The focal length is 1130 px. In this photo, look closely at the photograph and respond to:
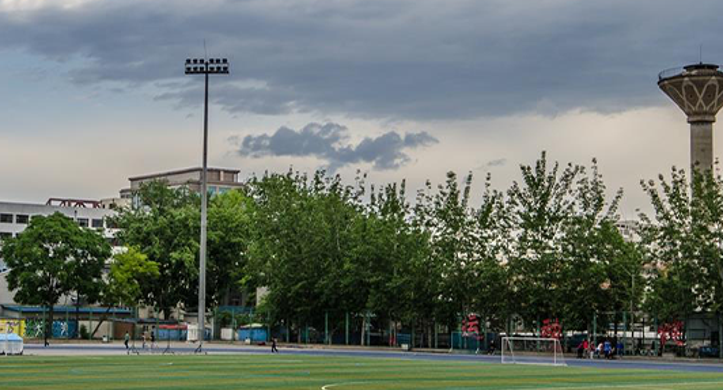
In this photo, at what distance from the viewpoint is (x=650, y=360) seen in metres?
68.8

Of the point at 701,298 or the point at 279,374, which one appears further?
the point at 701,298

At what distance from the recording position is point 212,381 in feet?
139

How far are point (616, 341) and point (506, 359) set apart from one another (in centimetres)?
1091

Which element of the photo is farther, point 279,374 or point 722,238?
point 722,238

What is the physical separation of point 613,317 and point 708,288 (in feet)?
26.7

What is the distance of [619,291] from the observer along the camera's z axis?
260 ft

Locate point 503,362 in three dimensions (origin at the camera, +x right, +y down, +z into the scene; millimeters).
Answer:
(8172, 9624, 64703)

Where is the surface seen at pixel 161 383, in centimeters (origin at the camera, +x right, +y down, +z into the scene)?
(-719, 678, 4040)

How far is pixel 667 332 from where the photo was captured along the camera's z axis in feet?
246

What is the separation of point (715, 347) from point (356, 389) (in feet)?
142

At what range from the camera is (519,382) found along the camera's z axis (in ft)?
144

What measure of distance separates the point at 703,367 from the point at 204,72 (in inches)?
1537

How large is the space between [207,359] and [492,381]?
2349 cm

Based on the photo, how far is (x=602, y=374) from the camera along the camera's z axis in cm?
5085

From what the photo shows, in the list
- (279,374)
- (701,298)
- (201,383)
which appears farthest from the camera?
(701,298)

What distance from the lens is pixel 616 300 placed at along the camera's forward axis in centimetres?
7941

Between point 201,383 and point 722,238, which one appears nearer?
point 201,383

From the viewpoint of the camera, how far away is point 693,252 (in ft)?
239

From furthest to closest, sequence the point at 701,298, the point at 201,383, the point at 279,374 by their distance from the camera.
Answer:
the point at 701,298 > the point at 279,374 > the point at 201,383

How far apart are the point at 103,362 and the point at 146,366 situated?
4.75 meters

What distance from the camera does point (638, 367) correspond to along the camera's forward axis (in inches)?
2338

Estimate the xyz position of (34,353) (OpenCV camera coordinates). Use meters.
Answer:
(-19.67, 9.58, 67.91)
